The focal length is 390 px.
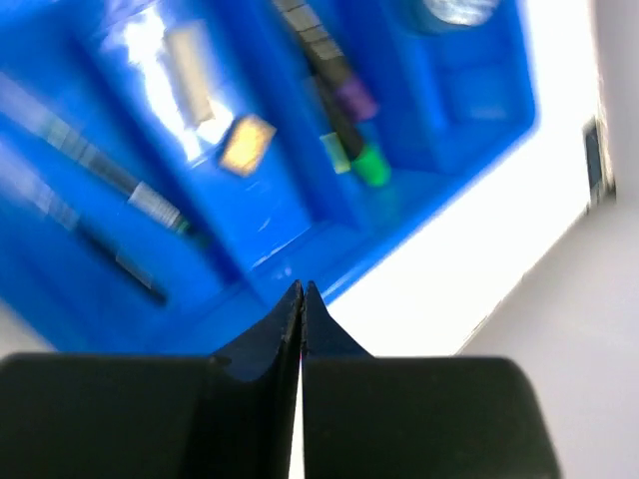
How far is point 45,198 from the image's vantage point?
223 mm

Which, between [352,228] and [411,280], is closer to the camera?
[352,228]

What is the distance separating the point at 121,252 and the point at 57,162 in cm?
6.4

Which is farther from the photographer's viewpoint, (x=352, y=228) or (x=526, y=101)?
(x=526, y=101)

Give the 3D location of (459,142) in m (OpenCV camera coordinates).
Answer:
(0.111, -0.082, 0.310)

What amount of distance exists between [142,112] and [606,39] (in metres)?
0.542

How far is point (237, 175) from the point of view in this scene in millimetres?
276

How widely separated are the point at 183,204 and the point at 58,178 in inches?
2.83

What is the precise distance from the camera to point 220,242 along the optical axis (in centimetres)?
27.9

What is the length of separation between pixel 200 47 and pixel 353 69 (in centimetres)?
11.2

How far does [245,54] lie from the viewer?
0.257 metres

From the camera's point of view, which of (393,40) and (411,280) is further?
(411,280)

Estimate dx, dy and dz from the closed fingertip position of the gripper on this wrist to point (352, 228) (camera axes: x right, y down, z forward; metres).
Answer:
(0.030, -0.029, 0.133)

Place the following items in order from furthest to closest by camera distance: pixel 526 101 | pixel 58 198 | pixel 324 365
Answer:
pixel 526 101
pixel 58 198
pixel 324 365

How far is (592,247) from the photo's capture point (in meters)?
0.538

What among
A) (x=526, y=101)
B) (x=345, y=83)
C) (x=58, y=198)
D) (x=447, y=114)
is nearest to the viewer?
(x=58, y=198)

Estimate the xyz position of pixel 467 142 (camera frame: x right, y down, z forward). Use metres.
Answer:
(0.115, -0.080, 0.303)

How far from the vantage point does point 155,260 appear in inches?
10.31

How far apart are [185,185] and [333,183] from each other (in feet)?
0.339

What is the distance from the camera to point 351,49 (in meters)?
0.298

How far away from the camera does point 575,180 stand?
0.509 metres

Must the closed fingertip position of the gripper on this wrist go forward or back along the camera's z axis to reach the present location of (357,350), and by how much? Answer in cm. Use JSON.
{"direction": "back", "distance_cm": 6.6}

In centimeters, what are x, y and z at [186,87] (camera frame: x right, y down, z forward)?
(-8.3, -9.8, 24.0)

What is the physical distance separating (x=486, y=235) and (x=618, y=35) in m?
0.296

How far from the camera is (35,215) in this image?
0.728 feet

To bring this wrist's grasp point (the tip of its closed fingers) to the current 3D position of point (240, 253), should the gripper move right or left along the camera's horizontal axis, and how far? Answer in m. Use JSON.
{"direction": "left", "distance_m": 0.053}

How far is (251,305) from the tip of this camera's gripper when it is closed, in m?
0.128
